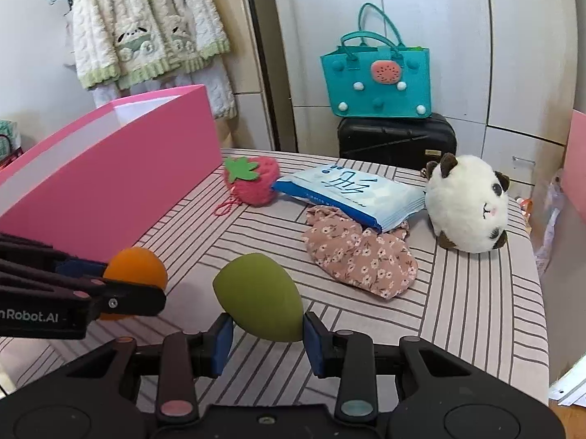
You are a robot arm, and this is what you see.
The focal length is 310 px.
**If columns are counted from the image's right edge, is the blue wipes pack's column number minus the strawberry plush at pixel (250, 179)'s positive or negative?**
negative

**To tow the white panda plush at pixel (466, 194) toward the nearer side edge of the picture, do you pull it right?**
yes

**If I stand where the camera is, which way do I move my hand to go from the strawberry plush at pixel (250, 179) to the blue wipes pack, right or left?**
right

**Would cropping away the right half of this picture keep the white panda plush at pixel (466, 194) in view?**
no

